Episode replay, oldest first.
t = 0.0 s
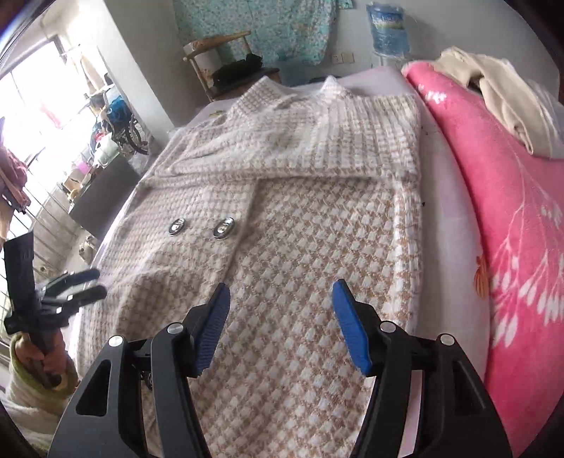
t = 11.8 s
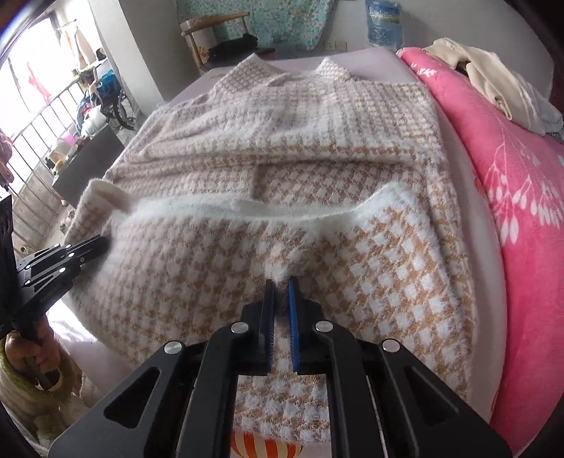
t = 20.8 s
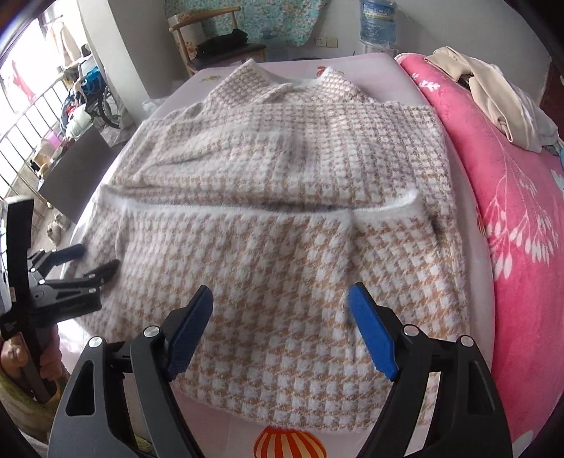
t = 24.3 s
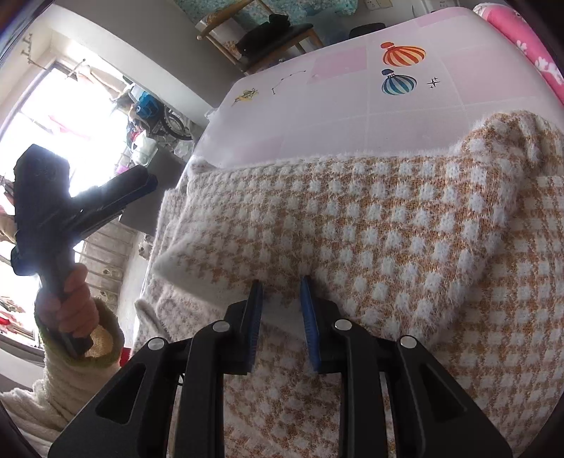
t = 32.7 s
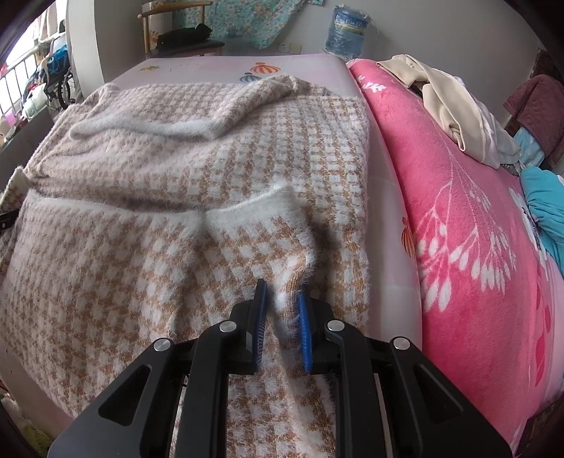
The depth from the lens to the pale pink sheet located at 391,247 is 14.5 cm.
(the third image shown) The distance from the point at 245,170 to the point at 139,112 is 167.0 cm.
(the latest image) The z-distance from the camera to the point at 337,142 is 16.9 cm.
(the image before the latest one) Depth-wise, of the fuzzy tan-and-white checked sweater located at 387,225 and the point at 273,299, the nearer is the fuzzy tan-and-white checked sweater located at 387,225.
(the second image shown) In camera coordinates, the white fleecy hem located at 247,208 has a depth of 14.7 cm.
